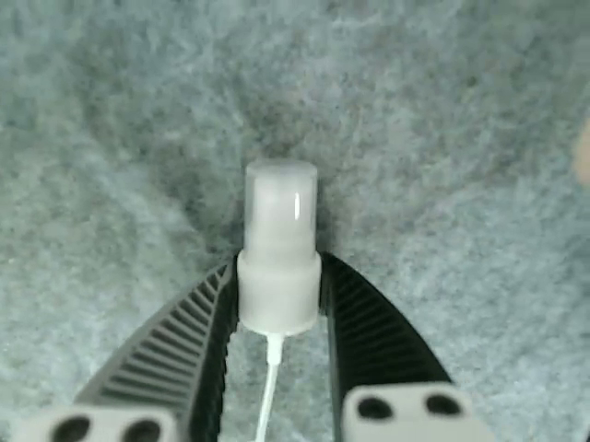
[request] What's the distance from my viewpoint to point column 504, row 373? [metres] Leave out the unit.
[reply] 0.143
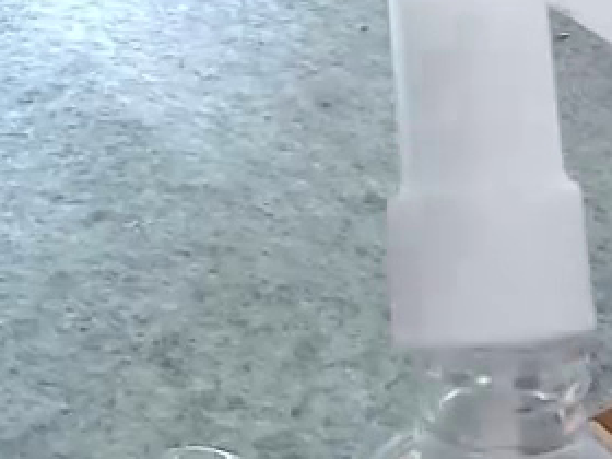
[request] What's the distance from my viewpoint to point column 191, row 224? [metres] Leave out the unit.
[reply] 0.383
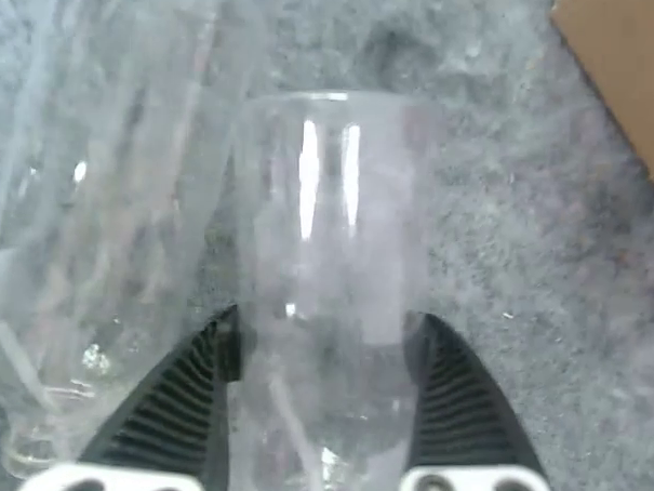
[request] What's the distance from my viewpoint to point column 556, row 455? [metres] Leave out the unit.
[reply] 0.144
